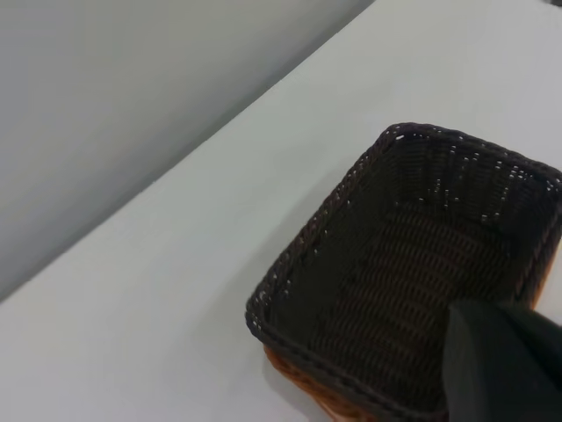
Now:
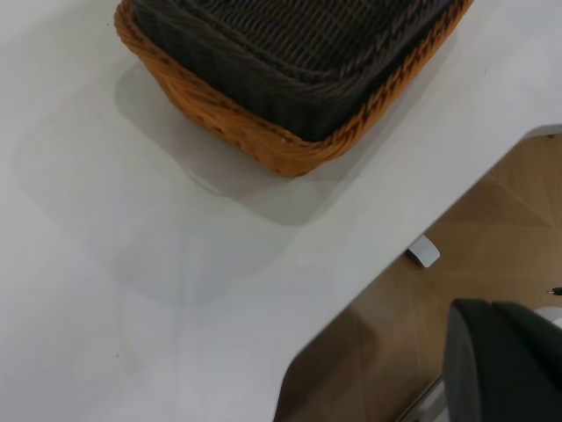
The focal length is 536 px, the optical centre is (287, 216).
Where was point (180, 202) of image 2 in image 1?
out of view
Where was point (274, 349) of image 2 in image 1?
out of view
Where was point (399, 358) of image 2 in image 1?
out of view
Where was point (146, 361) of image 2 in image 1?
out of view
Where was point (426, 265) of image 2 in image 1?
out of view
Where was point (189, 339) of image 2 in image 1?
out of view
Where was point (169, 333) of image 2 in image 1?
out of view
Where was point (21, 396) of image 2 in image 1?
out of view
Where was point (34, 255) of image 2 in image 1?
out of view
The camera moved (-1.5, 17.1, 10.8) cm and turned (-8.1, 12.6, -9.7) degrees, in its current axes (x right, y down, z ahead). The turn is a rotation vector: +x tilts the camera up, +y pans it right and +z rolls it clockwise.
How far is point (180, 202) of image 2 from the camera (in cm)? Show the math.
Same point in image 1: out of view, so can't triangulate
Depth by eye ≈ 41.6 cm
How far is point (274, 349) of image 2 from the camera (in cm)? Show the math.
Same point in image 1: out of view, so can't triangulate
Depth by eye ≈ 37.0 cm
